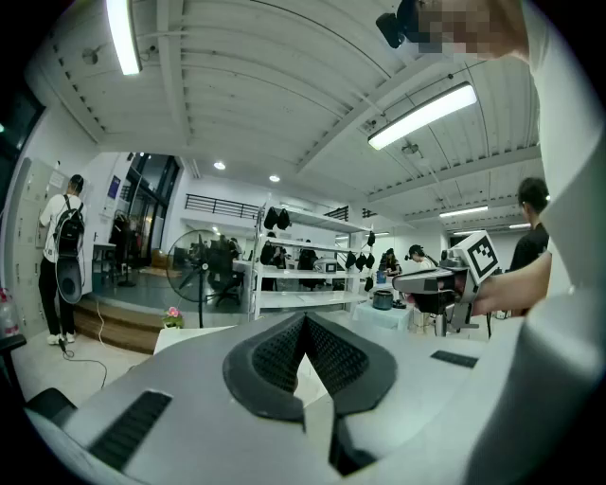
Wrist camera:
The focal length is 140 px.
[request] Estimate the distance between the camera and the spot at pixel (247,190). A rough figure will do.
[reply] approximately 5.9 m
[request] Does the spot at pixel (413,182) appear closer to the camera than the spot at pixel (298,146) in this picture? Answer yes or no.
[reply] no
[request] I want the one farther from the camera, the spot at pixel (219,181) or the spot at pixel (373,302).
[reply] the spot at pixel (219,181)
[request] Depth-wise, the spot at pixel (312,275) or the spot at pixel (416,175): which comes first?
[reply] the spot at pixel (312,275)
